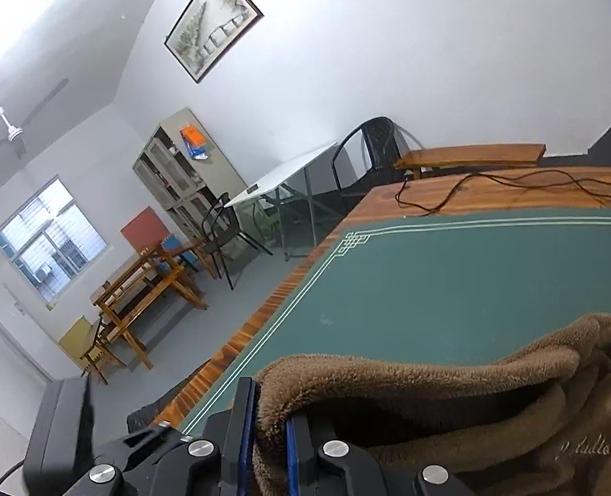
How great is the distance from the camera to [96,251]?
3.88m

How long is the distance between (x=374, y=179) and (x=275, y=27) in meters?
1.39

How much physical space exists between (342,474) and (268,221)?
337.7 cm

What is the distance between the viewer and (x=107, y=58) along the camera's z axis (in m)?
2.79

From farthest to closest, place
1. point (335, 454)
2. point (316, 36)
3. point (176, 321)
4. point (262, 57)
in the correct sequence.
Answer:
point (176, 321)
point (262, 57)
point (316, 36)
point (335, 454)

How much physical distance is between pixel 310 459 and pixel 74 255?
189.93 inches

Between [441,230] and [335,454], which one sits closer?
[335,454]

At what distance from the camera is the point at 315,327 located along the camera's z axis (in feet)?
1.68

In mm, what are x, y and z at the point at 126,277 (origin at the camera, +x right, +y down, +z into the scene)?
(-1891, 256, 3032)

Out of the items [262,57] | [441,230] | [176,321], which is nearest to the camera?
[441,230]

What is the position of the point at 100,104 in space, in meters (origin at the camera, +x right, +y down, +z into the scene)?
(-2.838, -2.262, 3.669)

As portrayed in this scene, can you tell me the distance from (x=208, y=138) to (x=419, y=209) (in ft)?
10.61

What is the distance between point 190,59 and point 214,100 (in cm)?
52.9

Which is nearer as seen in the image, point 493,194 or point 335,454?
point 335,454

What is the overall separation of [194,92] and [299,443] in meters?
3.61

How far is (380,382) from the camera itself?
92 mm

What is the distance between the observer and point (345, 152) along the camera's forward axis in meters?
2.53

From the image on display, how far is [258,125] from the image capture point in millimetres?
2902

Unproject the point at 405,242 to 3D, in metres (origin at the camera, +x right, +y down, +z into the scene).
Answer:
(0.184, -0.015, 0.579)

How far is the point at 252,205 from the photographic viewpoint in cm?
337.3

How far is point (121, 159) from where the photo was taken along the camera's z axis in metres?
4.07

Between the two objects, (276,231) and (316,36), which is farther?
(276,231)

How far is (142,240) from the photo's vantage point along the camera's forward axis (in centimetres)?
425.2
